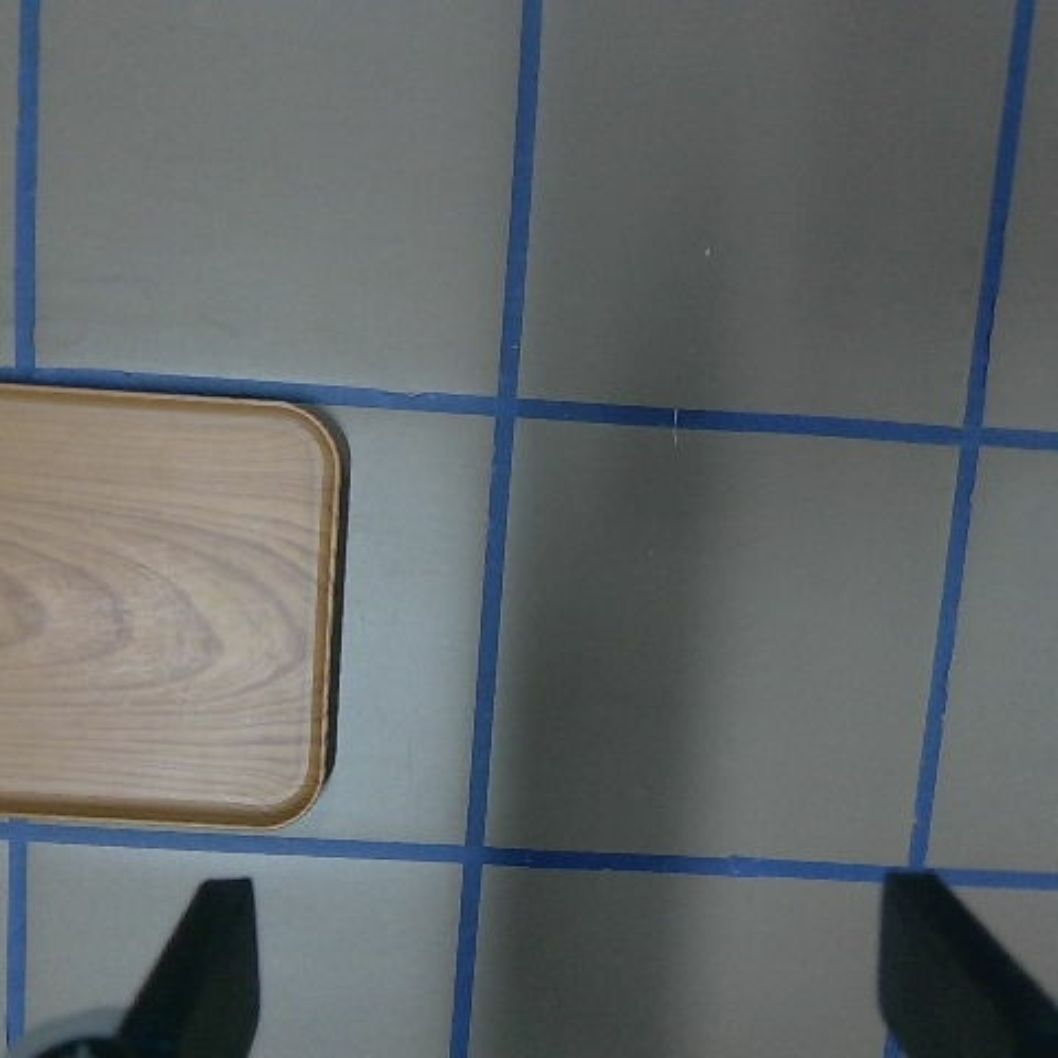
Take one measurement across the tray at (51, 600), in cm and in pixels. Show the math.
Real size ≈ 22.2 cm
Edges: (37, 814), (60, 389)
Apparent size = √((60 - 37)² + (814 - 389)²) = 426 px
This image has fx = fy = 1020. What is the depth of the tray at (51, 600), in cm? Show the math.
Depth = focal length · real size / apparent size = 1020 · 22.2 / 426 = 53.2 cm
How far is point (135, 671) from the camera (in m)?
0.528
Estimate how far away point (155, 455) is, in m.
0.515
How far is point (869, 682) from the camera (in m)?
0.541
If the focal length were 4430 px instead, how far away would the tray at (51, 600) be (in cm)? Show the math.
Depth = focal length · real size / apparent size = 4430 · 22.2 / 426 = 230.9 cm
